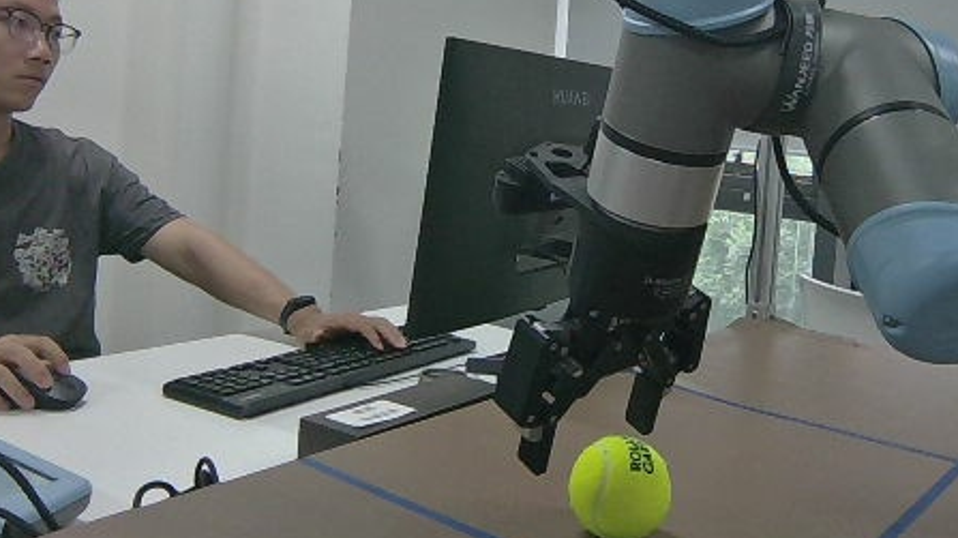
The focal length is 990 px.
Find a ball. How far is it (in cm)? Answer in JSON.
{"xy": [622, 487], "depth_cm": 65.1}
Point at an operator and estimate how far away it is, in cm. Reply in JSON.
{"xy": [26, 208], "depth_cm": 145.0}
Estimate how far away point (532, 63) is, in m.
1.167
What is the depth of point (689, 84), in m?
0.475
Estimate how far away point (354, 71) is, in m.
2.360
